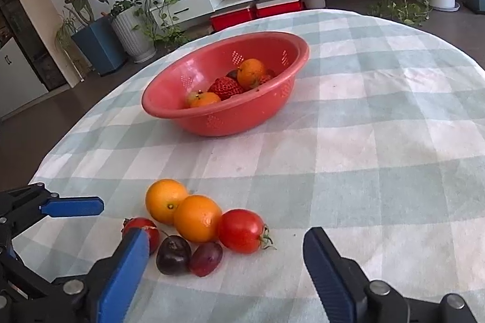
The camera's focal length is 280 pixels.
| the dark purple fruit at (x=175, y=252) real width (cm) | 2.4 |
| depth at the strawberry at (x=224, y=87) (cm) | 33.3 |
| measured distance the red perforated bowl at (x=283, y=52) to the strawberry at (x=224, y=87) (cm) | 8.7 |
